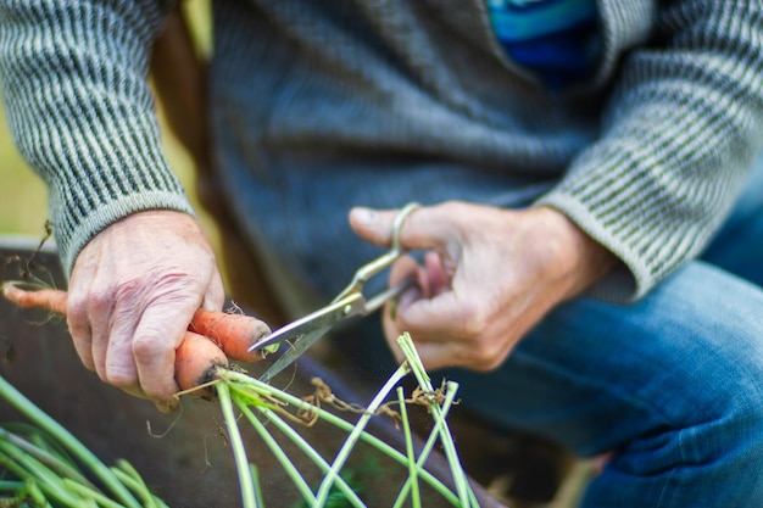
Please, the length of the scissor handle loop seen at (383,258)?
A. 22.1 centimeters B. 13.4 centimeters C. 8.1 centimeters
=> C.
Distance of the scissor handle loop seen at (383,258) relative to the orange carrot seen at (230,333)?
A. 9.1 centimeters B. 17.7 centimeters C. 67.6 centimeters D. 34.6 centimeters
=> B.
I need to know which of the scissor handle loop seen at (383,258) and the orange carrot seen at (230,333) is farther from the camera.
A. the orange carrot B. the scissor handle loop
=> B.
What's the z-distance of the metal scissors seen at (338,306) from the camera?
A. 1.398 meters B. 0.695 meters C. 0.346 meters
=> B.
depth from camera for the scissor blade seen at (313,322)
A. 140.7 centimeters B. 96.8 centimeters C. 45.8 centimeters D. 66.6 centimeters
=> D.
